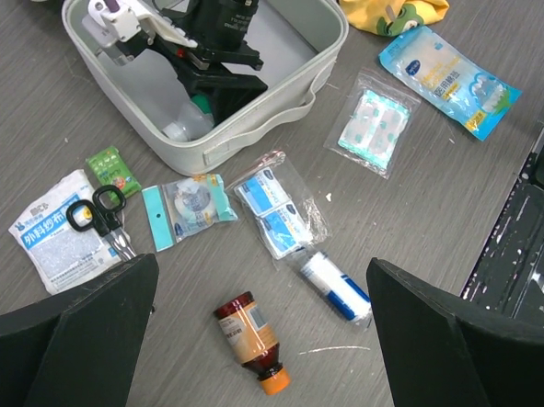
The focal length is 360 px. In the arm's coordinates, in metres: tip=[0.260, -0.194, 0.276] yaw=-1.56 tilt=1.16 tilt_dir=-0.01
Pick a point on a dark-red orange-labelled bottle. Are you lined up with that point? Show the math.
Dark-red orange-labelled bottle: pixel (250, 335)
Going straight down, the gripper lands at: (252, 300)
Offset right in the image ≈ -0.001 m
Offset up in the image ≈ -0.034 m
Image right, in the arm's axes = (cos(yaw), sin(yaw)) = (cos(-1.56), sin(-1.56)) = (0.011, -1.000)
Image up, in the arm's axes = (-sin(yaw), cos(yaw)) = (1.000, 0.011)
Move = offset right × image right + offset up × image up = -0.001 × (0.011, -1.000) + (-0.034) × (1.000, 0.011) = (-0.034, 0.001) m
New position = tip + move = (0.260, -0.194) + (-0.034, 0.001) = (0.226, -0.193) m
Distance to move = √((-0.034)² + 0.001²) = 0.034 m
Lined up (within 0.02 m)? 0.034 ≥ 0.02, so no
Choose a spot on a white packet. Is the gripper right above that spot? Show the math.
White packet: pixel (68, 257)
Going straight down, the gripper lands at: (252, 300)
Offset right in the image ≈ -0.196 m
Offset up in the image ≈ 0.043 m
Image right, in the arm's axes = (cos(yaw), sin(yaw)) = (cos(-1.56), sin(-1.56)) = (0.011, -1.000)
Image up, in the arm's axes = (-sin(yaw), cos(yaw)) = (1.000, 0.011)
Move = offset right × image right + offset up × image up = -0.196 × (0.011, -1.000) + 0.043 × (1.000, 0.011) = (0.041, 0.196) m
New position = tip + move = (0.260, -0.194) + (0.041, 0.196) = (0.301, 0.002) m
Distance to move = √(0.041² + 0.196²) = 0.200 m
Lined up (within 0.02 m)? 0.200 ≥ 0.02, so no
